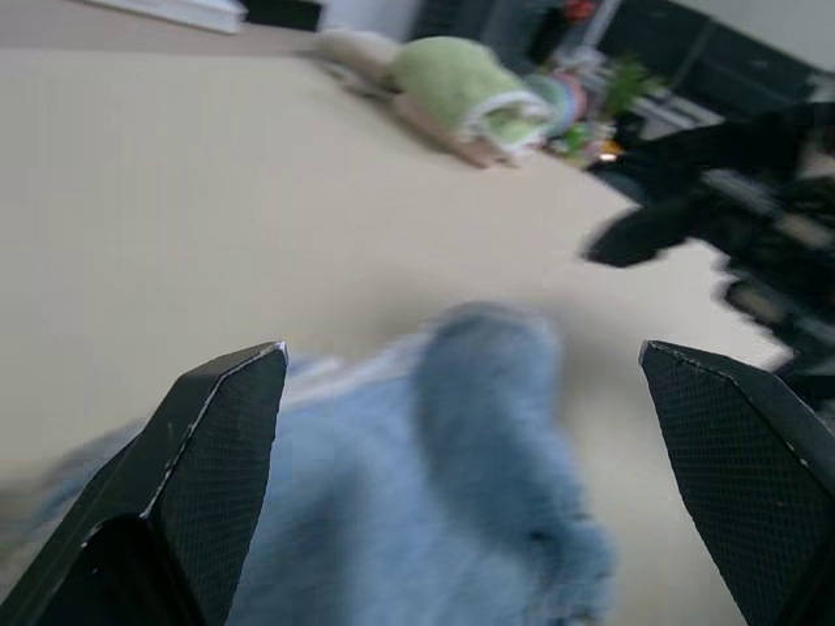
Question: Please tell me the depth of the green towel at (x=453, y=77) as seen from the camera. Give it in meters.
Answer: 0.492

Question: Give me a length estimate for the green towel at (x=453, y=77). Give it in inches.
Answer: 6.0

